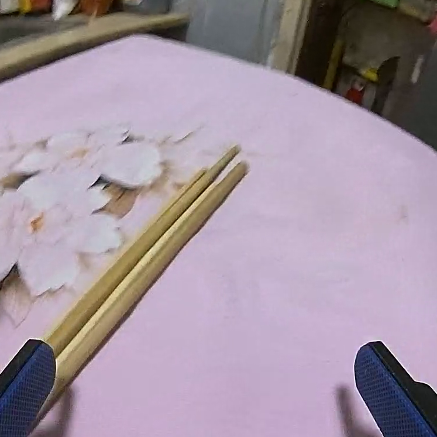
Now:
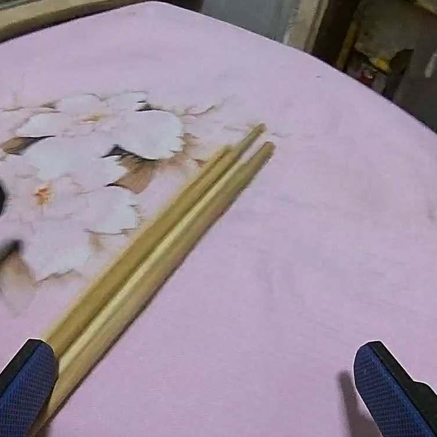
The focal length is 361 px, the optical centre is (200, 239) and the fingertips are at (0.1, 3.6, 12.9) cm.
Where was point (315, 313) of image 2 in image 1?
[290, 318]
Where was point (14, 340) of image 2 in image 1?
[15, 345]
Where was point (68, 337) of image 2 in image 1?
[60, 343]
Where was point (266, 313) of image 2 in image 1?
[241, 320]
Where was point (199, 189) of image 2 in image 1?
[176, 210]
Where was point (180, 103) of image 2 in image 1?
[159, 132]
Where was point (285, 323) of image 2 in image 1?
[261, 327]
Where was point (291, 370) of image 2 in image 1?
[270, 372]
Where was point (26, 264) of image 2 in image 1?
[24, 282]
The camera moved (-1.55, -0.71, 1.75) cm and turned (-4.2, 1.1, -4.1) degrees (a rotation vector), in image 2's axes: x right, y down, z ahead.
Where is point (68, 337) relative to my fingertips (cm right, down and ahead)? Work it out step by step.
Match in image 1: (60, 343)
Lens distortion: significant, but it mostly cancels in the depth
Corrected for the turn = (60, 343) rotated by (4.2, -1.1, 4.1) degrees = (48, 305)
Parallax in y = 305 − 337 = -32 px
Pixels from centre = 305 − 239 = 66 px
Depth = (focal length × move down − pixels from centre × move ahead) ÷ parallax = (361 × (-0.71) − 66 × 1.75) ÷ (-32) = (-256.31 − 115.5) ÷ (-32) = -371.81 ÷ (-32) = 11.6 cm
Right of the camera ≈ -4.6 cm
Down from the camera ≈ 3.4 cm
Offset = (right, down, depth) − fingertips = (-4.6, 3.4, 11.6) − (0.1, 3.6, 12.9) = (-4.7, -0.2, -1.3) cm
Between the fingers? maybe
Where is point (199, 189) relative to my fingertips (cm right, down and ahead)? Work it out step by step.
Match in image 1: (176, 210)
Lens distortion: small
Corrected for the turn = (176, 210) rotated by (4.2, -1.1, 4.1) degrees = (172, 181)
Parallax in x = 172 − 199 = -27 px
Pixels from centre = 172 − 200 = -28 px
Depth = (focal length × move right − pixels from centre × move ahead) ÷ parallax = (361 × (-1.55) − (-28) × 1.75) ÷ (-27) = (-559.55 − (-49)) ÷ (-27) = -510.55 ÷ (-27) = 18.9 cm
Right of the camera = (x − centre x) × depth ÷ focal length = (199 − 200) × 18.9 ÷ 361 = -0.1 cm
Down from the camera = (y − centre y) × depth ÷ focal length = (189 − 239) × 18.9 ÷ 361 = -2.6 cm
Offset = (right, down, depth) − fingertips = (-0.1, -2.6, 18.9) − (0.1, 3.6, 12.9) = (-0.2, -6.2, 6.0) cm
Between the fingers? no
